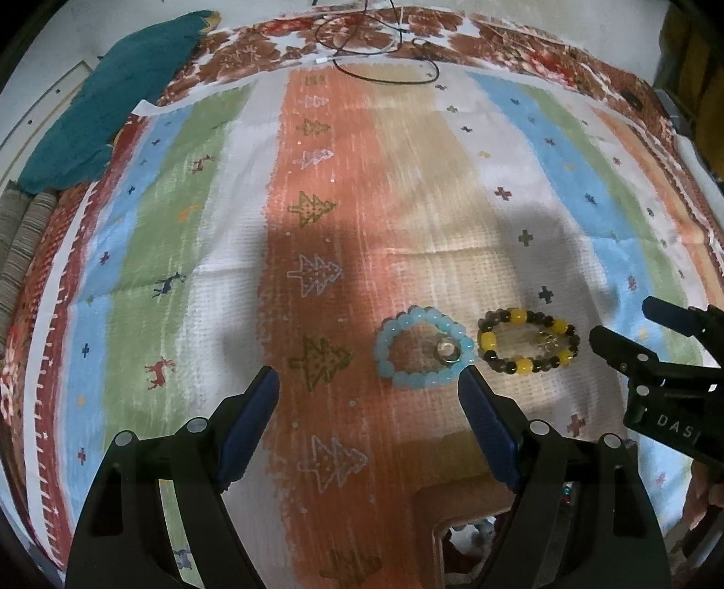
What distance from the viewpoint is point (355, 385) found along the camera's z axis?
17.7cm

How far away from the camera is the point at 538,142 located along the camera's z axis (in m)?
0.292

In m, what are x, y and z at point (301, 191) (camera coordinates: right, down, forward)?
(-0.056, -0.095, 0.246)

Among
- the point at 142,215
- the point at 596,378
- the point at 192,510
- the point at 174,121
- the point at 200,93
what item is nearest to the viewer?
the point at 192,510

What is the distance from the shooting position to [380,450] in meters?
0.158

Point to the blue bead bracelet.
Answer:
(420, 353)

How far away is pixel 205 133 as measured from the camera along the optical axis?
30.5 centimetres

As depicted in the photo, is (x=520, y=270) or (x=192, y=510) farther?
(x=520, y=270)

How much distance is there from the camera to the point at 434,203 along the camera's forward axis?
0.242m

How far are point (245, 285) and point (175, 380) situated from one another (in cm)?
9.5

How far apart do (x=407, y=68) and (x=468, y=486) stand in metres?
0.561

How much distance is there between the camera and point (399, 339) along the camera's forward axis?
0.627 feet

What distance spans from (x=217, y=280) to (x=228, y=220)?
2.47 inches

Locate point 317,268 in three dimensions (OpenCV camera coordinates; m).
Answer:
(-0.034, -0.020, 0.214)

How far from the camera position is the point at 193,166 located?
0.904 feet

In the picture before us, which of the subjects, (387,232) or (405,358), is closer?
(405,358)

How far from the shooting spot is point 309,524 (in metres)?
0.131

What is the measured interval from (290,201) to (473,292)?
17.5 centimetres

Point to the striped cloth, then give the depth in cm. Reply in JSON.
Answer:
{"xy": [409, 233], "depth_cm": 22.9}
